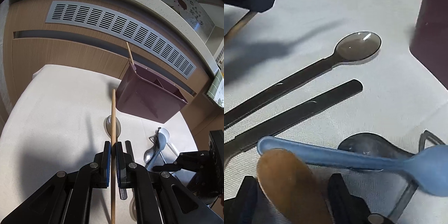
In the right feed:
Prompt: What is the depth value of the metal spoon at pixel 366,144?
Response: ~142mm

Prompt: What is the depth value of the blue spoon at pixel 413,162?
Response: ~122mm

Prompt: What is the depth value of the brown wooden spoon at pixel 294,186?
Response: ~105mm

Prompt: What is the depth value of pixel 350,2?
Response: ~260mm

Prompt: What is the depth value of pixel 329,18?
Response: ~229mm

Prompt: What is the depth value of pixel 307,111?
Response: ~152mm

